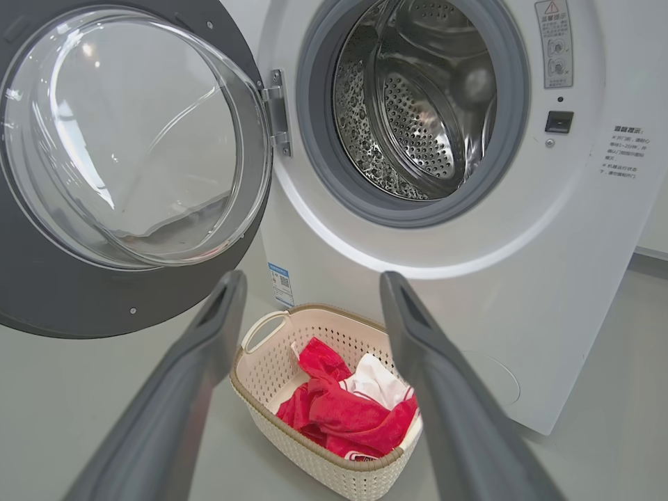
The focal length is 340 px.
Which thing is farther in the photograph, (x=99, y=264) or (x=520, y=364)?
(x=520, y=364)

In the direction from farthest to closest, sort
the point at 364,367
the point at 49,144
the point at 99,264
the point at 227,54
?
the point at 364,367 → the point at 227,54 → the point at 99,264 → the point at 49,144

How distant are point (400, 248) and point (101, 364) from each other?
71.1cm

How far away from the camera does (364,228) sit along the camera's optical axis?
590 mm

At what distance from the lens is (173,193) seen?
39.5cm

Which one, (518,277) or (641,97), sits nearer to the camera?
(641,97)

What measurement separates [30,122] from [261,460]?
1.787 ft

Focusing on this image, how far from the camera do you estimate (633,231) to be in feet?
1.215

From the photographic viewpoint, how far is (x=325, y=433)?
0.494 meters

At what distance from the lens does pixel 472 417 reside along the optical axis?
0.225 feet

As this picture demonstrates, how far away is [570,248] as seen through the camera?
410mm

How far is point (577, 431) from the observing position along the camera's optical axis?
1.823 ft

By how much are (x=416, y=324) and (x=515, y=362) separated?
0.497 m

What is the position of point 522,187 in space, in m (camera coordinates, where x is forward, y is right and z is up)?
(0.432, 0.222, 0.074)

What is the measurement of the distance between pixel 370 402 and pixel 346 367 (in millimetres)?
139

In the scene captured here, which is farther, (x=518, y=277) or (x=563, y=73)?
(x=518, y=277)

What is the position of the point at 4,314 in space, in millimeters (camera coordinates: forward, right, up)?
(290, -319, -61)

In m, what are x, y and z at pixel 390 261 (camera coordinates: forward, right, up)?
(0.581, 0.092, -0.020)

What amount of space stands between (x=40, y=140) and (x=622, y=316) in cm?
106.3

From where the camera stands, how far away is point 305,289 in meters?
0.727

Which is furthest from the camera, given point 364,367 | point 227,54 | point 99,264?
point 364,367

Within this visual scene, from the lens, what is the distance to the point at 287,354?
63.3 centimetres

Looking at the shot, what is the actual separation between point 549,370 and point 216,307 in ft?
1.750
